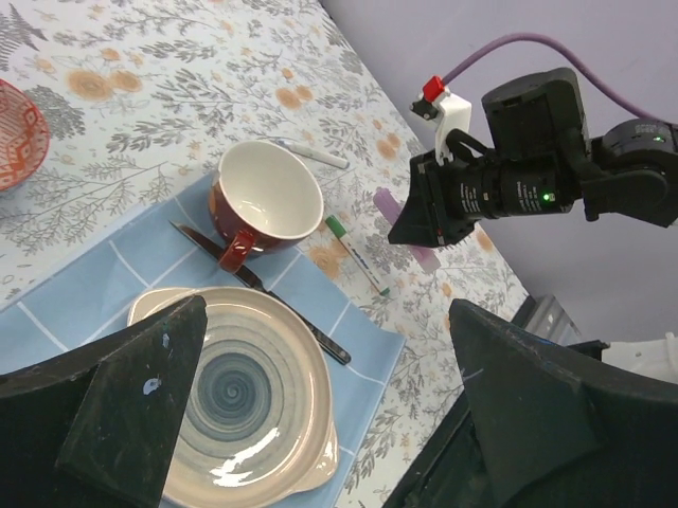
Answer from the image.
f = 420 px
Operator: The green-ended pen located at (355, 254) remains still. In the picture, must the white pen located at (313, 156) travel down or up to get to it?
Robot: down
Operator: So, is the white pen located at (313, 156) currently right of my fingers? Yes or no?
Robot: no
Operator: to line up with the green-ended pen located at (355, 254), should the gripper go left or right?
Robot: right
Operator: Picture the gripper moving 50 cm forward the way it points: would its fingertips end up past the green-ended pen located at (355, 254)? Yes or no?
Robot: yes
